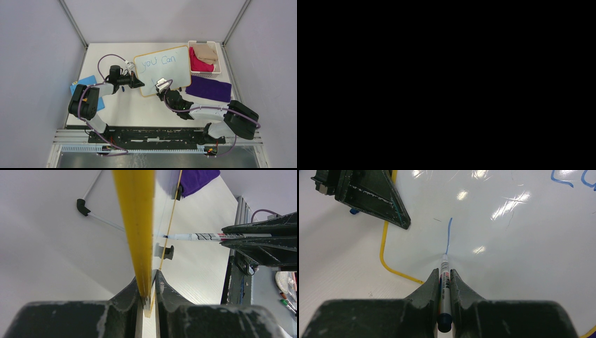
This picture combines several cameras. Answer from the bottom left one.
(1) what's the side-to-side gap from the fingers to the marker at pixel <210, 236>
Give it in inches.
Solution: right 3.0 in
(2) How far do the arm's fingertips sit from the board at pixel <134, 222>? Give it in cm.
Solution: approximately 10.3 cm
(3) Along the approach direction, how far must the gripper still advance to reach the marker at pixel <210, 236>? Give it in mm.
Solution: approximately 53 mm
